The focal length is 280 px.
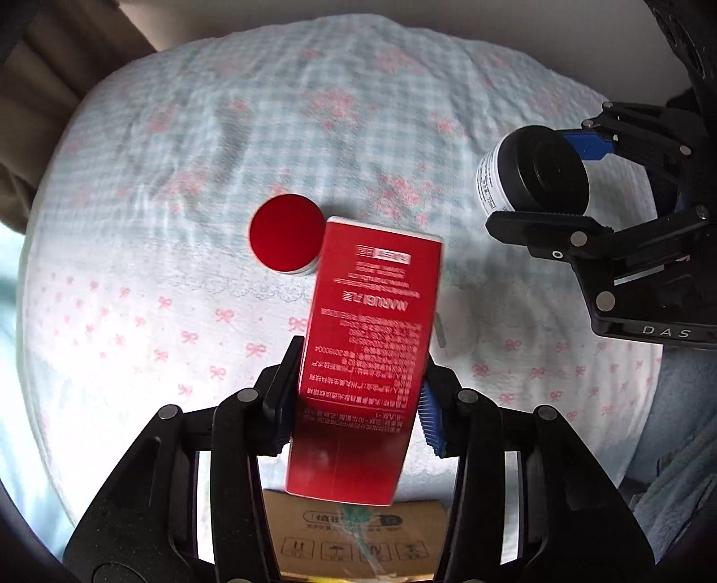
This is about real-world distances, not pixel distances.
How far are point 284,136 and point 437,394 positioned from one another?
233 mm

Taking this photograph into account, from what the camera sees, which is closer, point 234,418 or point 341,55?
point 234,418

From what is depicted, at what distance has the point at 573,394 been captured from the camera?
0.188m

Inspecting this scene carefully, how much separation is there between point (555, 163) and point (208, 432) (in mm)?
172

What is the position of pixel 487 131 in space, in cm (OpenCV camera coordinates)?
(12.4, -13.9, 21.4)

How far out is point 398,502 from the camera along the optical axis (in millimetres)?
178

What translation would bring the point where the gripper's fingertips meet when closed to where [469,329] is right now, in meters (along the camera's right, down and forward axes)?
(0.089, 0.007, 0.072)

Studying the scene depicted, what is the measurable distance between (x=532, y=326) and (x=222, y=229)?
0.278 m

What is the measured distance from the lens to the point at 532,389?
19.3 cm

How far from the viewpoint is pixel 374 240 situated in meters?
0.093

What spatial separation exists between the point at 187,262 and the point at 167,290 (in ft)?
0.110

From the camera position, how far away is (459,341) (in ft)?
0.662

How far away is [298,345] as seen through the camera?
101 mm

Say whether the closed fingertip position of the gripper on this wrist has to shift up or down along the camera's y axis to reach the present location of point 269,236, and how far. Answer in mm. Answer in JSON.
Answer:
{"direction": "up", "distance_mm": 62}

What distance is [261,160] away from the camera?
21.7 cm

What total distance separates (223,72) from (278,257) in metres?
0.263

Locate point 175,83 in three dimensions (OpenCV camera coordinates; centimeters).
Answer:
(-24.3, -25.9, 23.7)

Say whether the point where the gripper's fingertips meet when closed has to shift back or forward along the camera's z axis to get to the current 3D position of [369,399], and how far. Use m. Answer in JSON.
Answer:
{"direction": "back", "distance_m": 0.047}

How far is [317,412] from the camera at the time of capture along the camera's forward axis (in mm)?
82

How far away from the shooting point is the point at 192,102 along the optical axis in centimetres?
23.0

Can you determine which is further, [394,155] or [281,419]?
[394,155]

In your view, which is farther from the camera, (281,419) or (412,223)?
(412,223)

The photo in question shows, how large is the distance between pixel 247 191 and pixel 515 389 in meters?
0.287

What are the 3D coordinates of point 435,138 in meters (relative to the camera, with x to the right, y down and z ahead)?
(0.069, -0.123, 0.215)

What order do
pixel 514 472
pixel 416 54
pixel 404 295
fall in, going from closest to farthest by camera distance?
pixel 404 295, pixel 514 472, pixel 416 54

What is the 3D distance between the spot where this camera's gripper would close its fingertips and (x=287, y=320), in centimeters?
9.3

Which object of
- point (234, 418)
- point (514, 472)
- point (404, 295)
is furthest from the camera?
point (514, 472)
